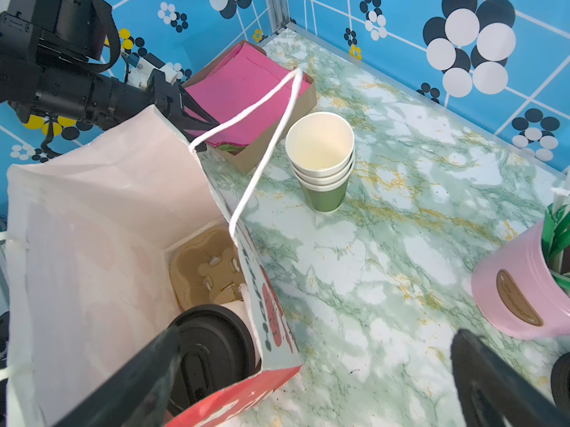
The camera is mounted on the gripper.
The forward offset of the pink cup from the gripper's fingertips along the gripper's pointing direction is 149mm.
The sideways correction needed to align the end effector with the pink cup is 219mm to the right.
